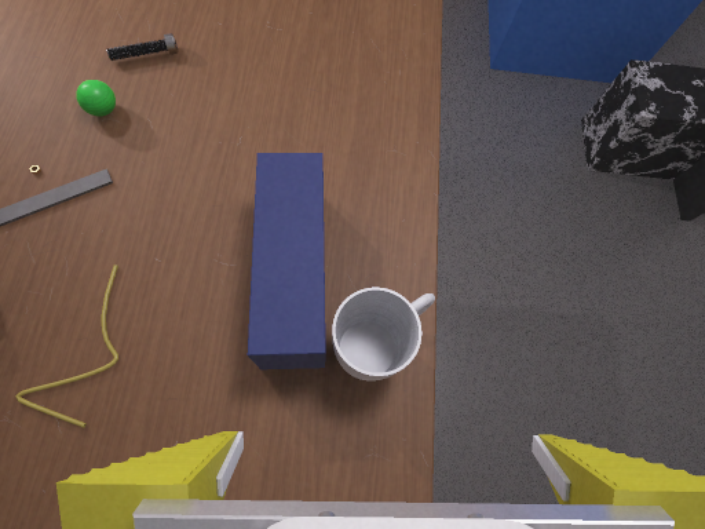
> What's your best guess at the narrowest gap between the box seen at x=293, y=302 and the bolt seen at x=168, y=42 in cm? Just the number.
25.1
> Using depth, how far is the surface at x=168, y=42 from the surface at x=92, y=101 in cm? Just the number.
13.2
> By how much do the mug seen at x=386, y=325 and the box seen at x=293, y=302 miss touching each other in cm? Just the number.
0.6
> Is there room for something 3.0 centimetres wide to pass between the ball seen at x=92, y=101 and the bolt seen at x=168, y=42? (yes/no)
Yes.
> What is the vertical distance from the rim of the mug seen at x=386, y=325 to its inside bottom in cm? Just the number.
9.3
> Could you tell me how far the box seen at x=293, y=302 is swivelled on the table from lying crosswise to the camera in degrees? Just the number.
88
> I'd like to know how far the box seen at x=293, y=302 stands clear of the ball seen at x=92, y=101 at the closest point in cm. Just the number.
22.5
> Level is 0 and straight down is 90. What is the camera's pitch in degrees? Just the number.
69
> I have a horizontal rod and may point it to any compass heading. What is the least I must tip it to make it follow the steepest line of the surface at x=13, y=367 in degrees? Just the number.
0
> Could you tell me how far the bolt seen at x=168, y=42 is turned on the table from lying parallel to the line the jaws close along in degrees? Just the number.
18
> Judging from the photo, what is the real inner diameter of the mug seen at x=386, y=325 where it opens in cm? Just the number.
7.5
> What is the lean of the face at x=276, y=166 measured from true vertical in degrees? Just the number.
90
